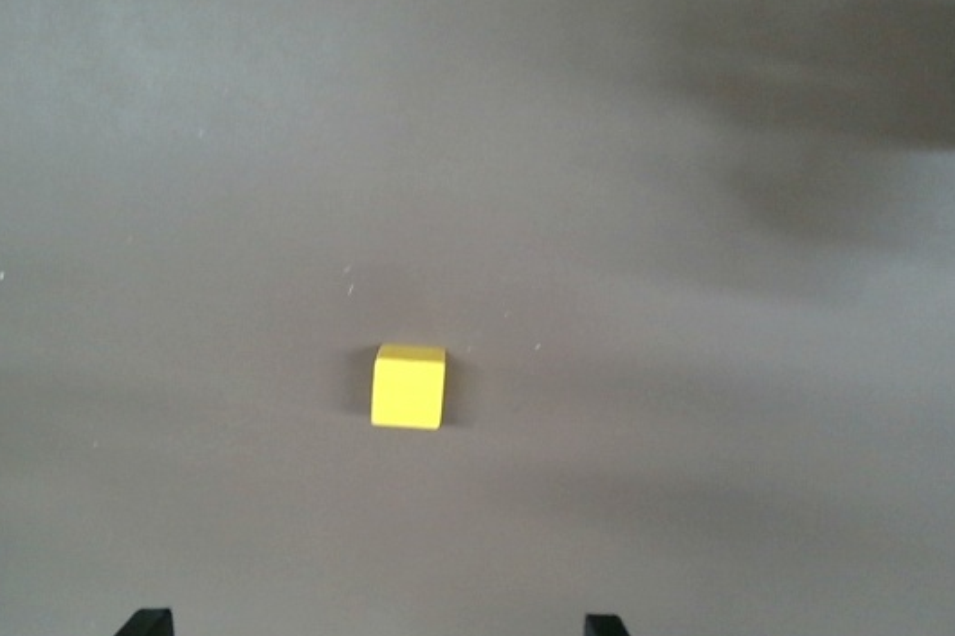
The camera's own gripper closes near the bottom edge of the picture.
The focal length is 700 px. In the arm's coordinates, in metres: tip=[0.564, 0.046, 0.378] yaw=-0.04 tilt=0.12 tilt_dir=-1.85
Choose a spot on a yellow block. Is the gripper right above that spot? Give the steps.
Yellow block: pixel (409, 373)
Where the gripper would land: (425, 341)
Gap right in the picture ~ -0.010 m
Gap up in the picture ~ -0.013 m
Picture right, in the arm's axes = (cos(yaw), sin(yaw)) = (cos(-0.04), sin(-0.04)) = (0.999, -0.040)
Picture up, in the arm's axes = (-sin(yaw), cos(yaw)) = (0.040, 0.999)
Move = gap right * picture right + gap up * picture up = -0.010 * (0.999, -0.040) + (-0.013) * (0.040, 0.999) = (-0.011, -0.013) m
New position = tip + move = (0.564, 0.046) + (-0.011, -0.013) = (0.553, 0.033) m
Length of the move = sqrt((-0.011)**2 + (-0.013)**2) = 0.017 m
Lined up (within 0.02 m)? 0.017 < 0.02, so yes
